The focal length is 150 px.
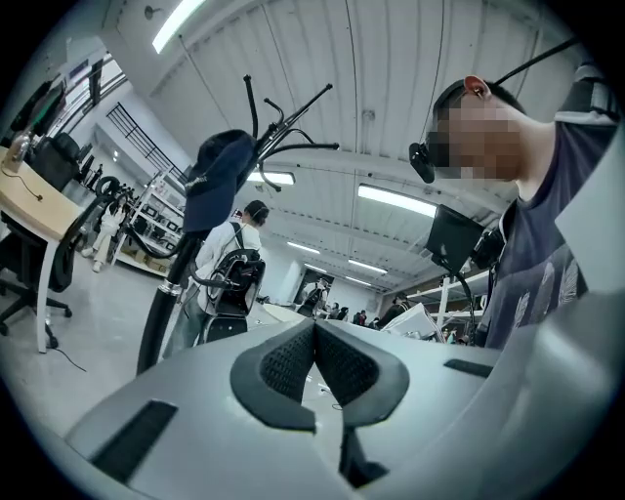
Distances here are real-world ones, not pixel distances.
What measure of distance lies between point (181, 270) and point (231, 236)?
0.73 metres

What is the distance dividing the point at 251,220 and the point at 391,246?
3175 mm

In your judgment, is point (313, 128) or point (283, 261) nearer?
point (313, 128)

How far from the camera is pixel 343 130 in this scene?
148.6cm

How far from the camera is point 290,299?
200.94 inches

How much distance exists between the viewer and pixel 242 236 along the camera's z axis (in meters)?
0.98

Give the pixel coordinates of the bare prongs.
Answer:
[306, 106]

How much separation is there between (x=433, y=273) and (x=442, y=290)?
221.8 cm

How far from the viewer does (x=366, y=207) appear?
8.623 feet

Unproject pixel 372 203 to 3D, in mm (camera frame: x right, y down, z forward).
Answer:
(1070, -789, 2466)

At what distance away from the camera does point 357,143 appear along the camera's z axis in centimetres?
157.2

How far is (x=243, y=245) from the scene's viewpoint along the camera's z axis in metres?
0.97

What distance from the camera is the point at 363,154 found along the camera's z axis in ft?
5.49

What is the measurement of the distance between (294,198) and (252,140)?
3.09m

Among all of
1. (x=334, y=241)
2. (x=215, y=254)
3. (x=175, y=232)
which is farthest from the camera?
(x=334, y=241)

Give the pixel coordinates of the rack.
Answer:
[161,313]

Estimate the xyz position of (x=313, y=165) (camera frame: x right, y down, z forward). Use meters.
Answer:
(0.029, -1.314, 2.180)

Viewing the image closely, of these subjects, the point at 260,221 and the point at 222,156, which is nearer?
the point at 222,156

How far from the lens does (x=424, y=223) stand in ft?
7.55
